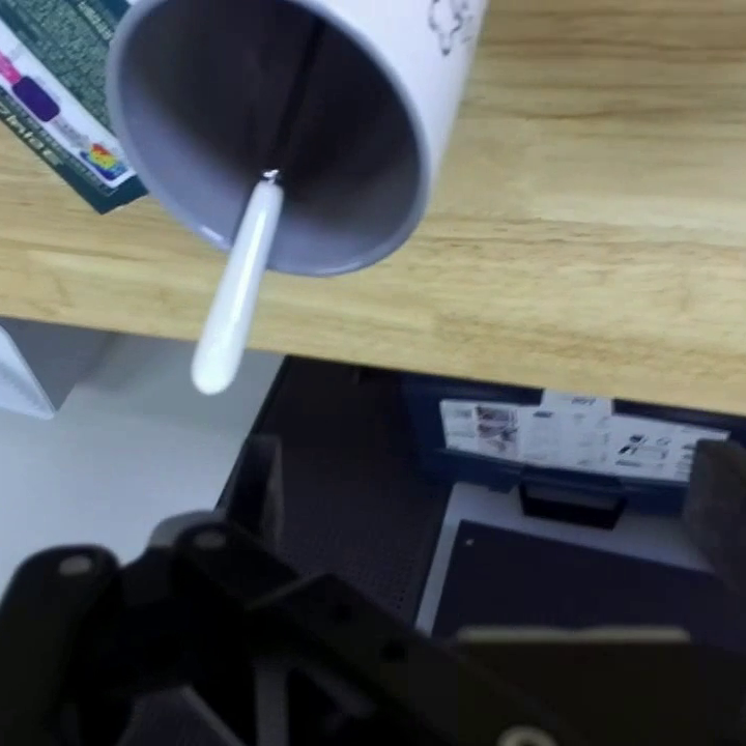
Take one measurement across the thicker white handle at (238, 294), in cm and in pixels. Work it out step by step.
Real size ≈ 6.2 cm
Opposite edges: (205, 392), (277, 185)
Apparent size = √((277 - 205)² + (392 - 185)²) = 219 px
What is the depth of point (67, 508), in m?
1.160
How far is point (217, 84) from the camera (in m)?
0.219
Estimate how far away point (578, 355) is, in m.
0.403
